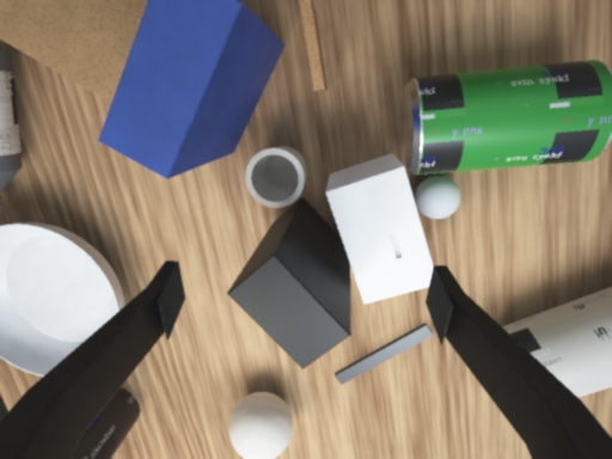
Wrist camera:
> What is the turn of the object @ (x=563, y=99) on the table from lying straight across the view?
About 5°.
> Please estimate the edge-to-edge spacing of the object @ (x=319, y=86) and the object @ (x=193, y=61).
About 0.02 m.
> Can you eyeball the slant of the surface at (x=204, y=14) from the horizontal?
About 0°.
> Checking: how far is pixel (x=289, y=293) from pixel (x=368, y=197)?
About 0.09 m.
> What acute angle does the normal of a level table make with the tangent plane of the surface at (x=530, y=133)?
About 76°.
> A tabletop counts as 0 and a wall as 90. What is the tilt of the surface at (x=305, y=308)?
About 0°.
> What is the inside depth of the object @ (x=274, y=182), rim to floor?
About 0.04 m.
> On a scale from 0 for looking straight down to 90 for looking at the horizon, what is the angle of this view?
About 18°.
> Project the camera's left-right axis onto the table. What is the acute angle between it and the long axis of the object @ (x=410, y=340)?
About 36°.
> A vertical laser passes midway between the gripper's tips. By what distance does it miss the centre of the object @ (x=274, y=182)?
About 0.04 m.
